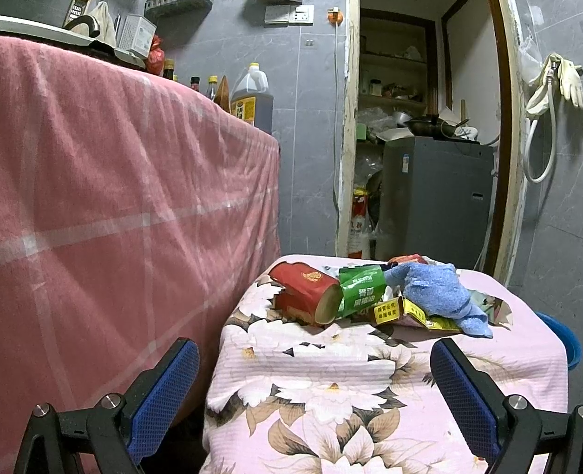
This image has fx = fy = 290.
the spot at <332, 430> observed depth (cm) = 18.1
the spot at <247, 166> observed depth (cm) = 50.3
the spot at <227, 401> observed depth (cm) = 21.8
